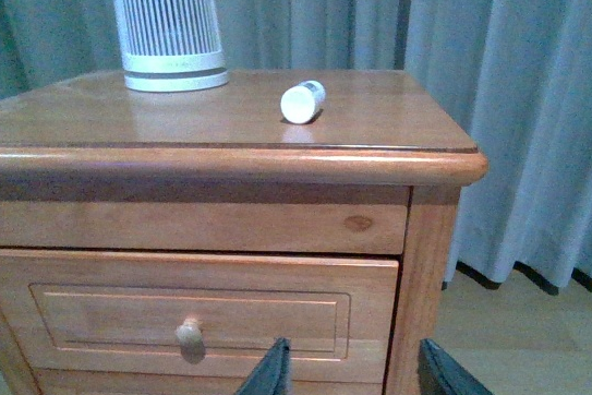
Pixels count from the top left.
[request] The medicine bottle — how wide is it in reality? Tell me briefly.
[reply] My estimate is 30 mm.
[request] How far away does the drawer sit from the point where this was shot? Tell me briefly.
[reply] The depth is 413 mm.
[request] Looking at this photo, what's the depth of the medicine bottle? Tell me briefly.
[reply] It's roughly 358 mm from the lens.
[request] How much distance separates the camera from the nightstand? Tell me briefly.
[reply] About 371 mm.
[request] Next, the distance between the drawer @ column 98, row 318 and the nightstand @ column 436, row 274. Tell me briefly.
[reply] Roughly 317 mm.
